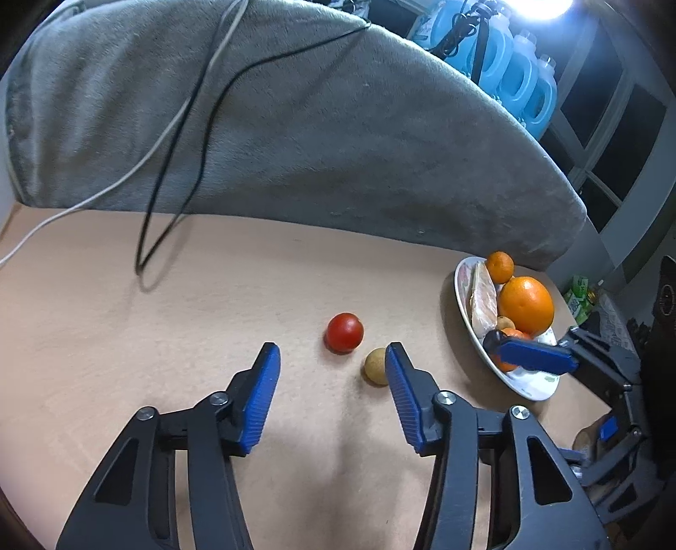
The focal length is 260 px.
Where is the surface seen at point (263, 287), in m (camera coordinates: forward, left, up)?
(0.178, 0.049, -0.005)

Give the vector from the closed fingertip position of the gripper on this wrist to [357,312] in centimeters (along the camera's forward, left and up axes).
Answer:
(6.4, -1.9, 1.1)

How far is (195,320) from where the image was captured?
0.472 feet

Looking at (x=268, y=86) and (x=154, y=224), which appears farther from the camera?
(x=154, y=224)

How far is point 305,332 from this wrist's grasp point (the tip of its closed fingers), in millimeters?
42

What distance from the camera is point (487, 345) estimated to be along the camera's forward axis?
18.3 cm

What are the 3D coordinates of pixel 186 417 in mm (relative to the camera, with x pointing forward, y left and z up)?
(64, 46, -43)

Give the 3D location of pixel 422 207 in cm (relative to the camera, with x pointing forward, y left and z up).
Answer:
(24.9, -9.2, 7.5)

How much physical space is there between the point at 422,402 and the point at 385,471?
8.8 centimetres

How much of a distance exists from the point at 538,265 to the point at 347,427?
1.577 ft

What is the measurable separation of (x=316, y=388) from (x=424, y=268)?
179 mm

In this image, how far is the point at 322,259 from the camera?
218mm

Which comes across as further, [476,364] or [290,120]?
[476,364]

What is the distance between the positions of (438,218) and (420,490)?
0.26 meters

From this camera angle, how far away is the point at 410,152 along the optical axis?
196 mm

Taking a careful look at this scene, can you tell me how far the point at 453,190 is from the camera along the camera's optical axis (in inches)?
9.26

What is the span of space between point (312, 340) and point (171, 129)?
184mm

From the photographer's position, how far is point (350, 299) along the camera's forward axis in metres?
0.20

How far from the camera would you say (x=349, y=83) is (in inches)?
5.63

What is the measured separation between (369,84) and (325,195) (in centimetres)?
10.3

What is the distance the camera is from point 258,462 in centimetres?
10.6

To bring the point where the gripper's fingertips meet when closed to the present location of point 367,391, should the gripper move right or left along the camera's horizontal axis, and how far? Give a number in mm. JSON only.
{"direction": "right", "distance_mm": 22}

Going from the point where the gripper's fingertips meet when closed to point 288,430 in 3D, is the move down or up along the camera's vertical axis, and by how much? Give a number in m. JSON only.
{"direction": "down", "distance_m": 0.046}

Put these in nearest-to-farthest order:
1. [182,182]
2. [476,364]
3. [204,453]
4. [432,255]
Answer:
[204,453] < [182,182] < [476,364] < [432,255]

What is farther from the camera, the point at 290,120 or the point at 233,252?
the point at 233,252

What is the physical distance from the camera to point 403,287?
0.23m

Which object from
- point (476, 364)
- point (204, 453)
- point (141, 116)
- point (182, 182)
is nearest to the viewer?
point (204, 453)
